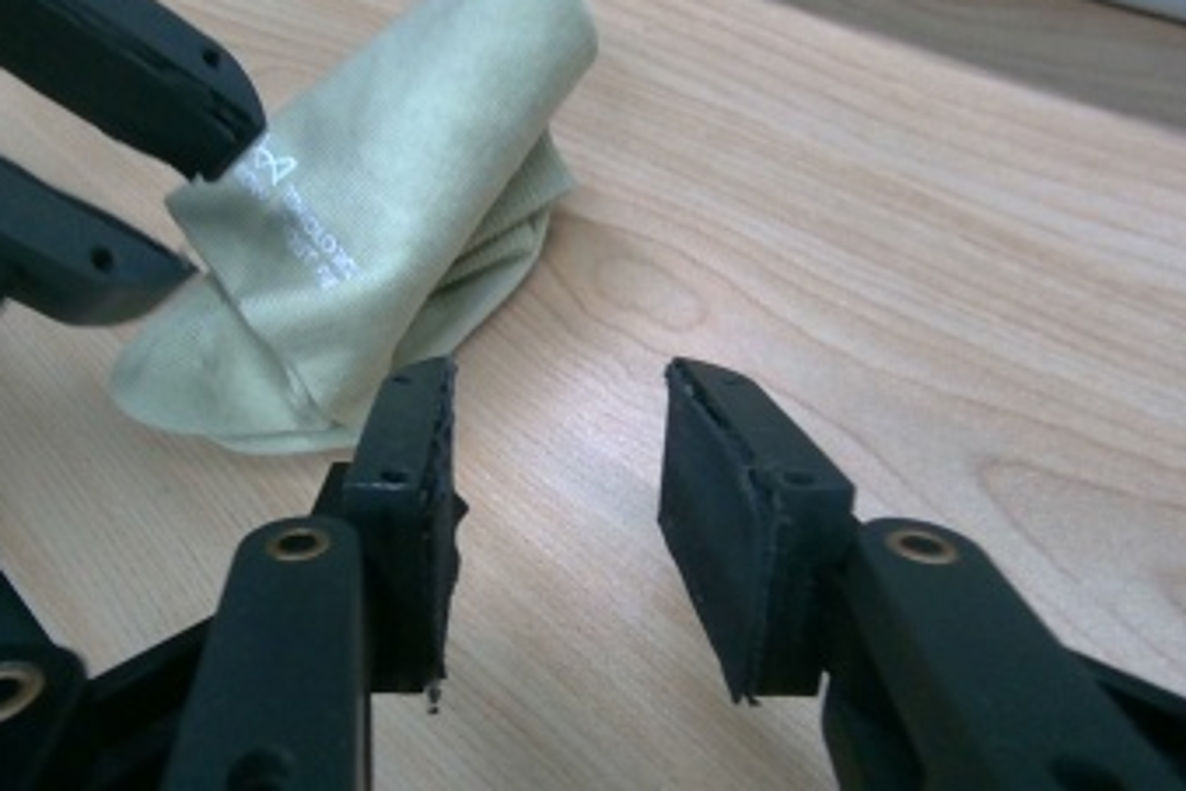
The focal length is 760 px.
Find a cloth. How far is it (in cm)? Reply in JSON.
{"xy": [369, 225], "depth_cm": 12.6}
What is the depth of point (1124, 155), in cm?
14.2
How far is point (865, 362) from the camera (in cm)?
13.8
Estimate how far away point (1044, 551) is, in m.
0.120
